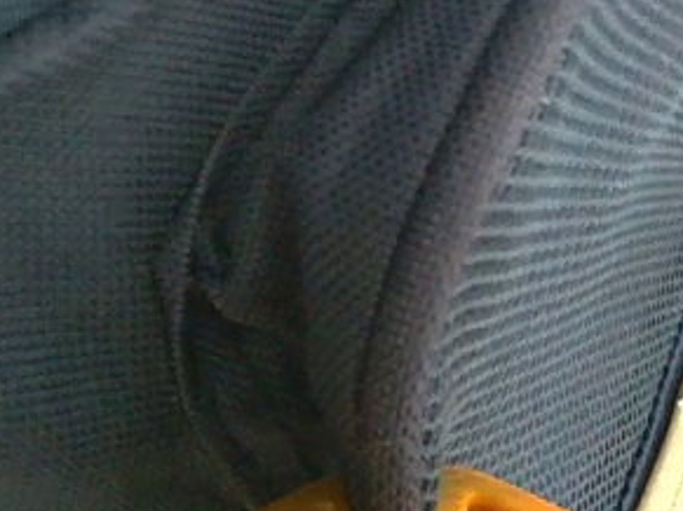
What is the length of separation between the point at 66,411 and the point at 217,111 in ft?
0.108

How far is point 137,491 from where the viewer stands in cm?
10.1

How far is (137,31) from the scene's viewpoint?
0.267 feet

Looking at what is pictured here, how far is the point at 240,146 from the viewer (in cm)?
8.8

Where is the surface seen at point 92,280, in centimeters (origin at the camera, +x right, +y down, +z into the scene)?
(-2.3, 0.2, 8.8)

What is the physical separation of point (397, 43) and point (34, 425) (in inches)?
1.99

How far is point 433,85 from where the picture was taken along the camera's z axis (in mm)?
76

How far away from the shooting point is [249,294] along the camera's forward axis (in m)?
0.088

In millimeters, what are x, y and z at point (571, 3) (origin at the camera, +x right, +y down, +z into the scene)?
(20, -22, 77)

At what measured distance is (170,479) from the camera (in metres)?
0.101

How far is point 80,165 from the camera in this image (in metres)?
0.083

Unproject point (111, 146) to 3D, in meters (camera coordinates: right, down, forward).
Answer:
(-0.021, -0.010, 0.084)

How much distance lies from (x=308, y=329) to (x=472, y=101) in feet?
0.080

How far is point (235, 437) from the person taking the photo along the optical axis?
96 millimetres

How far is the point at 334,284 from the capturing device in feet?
0.256

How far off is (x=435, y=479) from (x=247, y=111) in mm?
38
